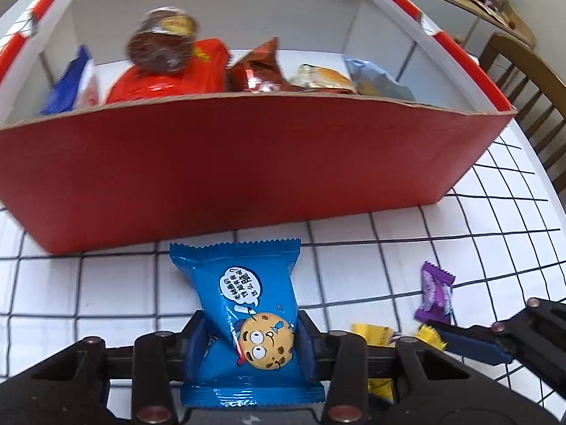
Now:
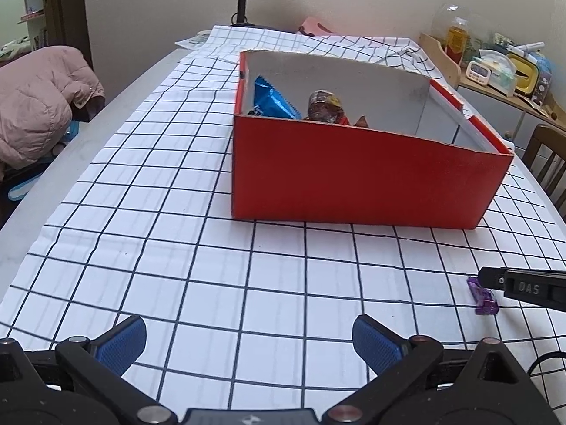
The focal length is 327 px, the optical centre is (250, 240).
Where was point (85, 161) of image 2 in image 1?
out of view
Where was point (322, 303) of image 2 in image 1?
hidden
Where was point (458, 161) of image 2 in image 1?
[428, 129]
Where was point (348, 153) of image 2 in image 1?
[187, 146]
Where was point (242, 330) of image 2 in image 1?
out of view
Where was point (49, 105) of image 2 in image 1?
out of view
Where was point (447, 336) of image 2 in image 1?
hidden
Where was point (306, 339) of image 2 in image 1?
out of view
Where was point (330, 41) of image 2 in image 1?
out of view
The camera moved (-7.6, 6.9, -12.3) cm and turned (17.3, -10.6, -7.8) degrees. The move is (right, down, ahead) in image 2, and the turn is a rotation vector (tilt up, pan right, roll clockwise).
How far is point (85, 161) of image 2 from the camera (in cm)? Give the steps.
In image 1: out of view, so can't triangulate
Depth by eye: about 37.0 cm
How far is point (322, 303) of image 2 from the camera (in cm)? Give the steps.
In image 1: hidden, so can't triangulate
Depth by eye: about 24.8 cm
